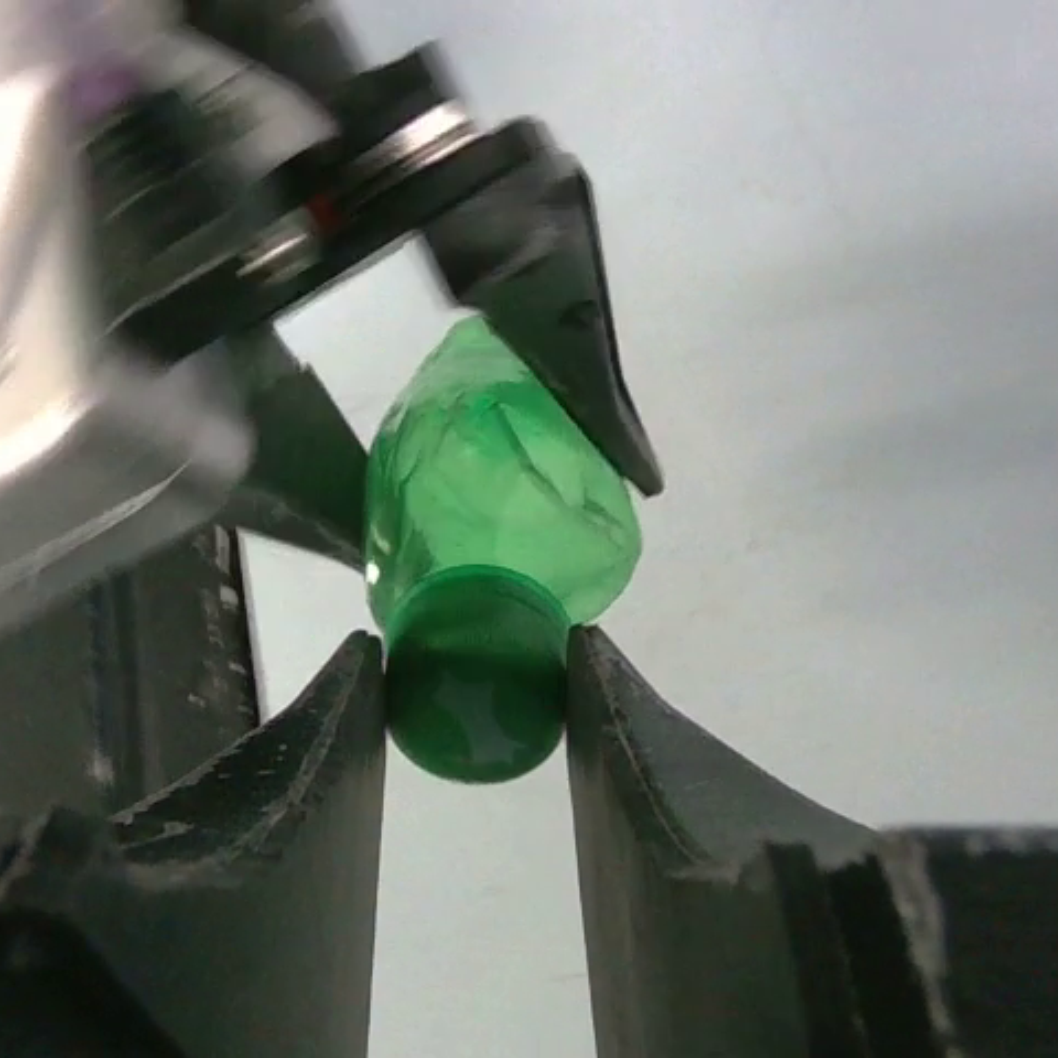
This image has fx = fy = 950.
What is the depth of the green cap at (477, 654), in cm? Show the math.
Real size ≈ 3.1 cm
Opposite edges: (477, 567), (477, 781)
Size in the image = 781 - 567 = 214 px
Depth = focal length × real size / size in the image = 950 × 3.1 / 214 = 13.8 cm
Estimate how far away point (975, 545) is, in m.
0.402
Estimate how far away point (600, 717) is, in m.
0.106
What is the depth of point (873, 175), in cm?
46.2
